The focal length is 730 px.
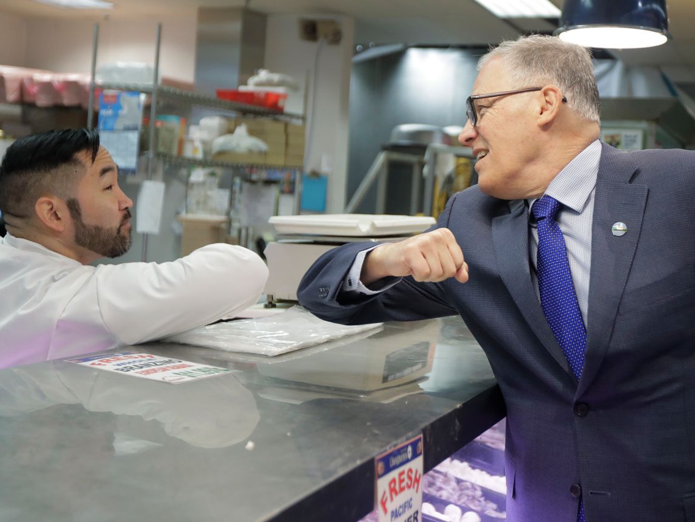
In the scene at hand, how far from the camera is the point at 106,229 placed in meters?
1.82

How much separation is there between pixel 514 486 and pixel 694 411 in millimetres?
372

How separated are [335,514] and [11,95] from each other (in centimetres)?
705

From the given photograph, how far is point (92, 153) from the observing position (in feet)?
5.93

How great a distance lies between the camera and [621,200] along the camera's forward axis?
1353mm

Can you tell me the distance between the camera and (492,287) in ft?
4.58

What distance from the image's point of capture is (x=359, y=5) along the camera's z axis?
7366 mm

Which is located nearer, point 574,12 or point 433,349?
point 433,349

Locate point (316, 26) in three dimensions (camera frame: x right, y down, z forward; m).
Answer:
(-0.34, -2.57, 7.97)

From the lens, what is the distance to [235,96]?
6189mm

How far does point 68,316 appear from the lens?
150cm

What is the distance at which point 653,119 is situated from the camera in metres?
6.28

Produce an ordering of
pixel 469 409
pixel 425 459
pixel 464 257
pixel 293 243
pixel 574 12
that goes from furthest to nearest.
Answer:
pixel 574 12 → pixel 293 243 → pixel 464 257 → pixel 469 409 → pixel 425 459

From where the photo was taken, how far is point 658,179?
1.35 metres

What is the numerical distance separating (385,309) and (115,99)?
13.0ft

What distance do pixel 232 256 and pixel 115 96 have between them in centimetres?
376

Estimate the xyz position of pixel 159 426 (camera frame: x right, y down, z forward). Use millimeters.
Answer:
(-242, 213, 939)

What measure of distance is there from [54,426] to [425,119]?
9386 millimetres

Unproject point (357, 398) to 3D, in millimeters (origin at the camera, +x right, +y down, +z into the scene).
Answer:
(16, 218, 1152)

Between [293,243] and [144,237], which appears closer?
[293,243]

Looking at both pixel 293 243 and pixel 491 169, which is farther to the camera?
pixel 293 243

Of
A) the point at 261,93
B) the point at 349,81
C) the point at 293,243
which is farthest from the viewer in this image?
the point at 349,81

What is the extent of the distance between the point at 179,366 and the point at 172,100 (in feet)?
16.0
